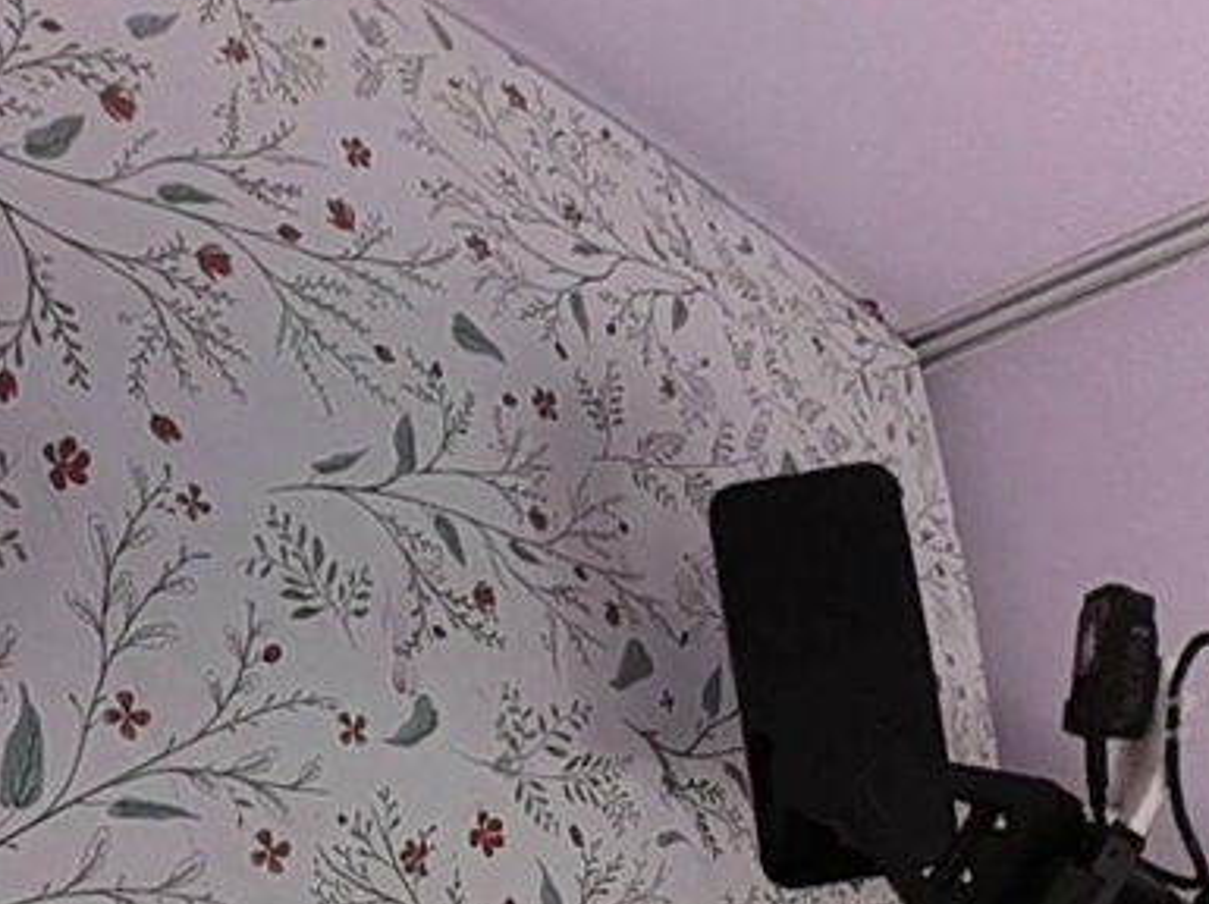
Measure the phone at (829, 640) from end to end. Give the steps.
Actual size ≈ 15.0 cm
Endpoints: (804, 475), (864, 872)
Size in pixels = √((864 − 804)² + (872 − 475)²) = 402 px
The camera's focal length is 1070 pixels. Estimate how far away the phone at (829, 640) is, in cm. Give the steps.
Distance from the camera = focal length × actual size ÷ size in pixels = 1070 × 15.0 ÷ 402 = 39.9 cm
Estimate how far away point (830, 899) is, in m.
0.544
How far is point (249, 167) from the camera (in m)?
0.390
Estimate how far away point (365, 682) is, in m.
0.367
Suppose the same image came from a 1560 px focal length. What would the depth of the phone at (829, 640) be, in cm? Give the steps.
Distance from the camera = focal length × actual size ÷ size in pixels = 1560 × 15.0 ÷ 402 = 58.2 cm
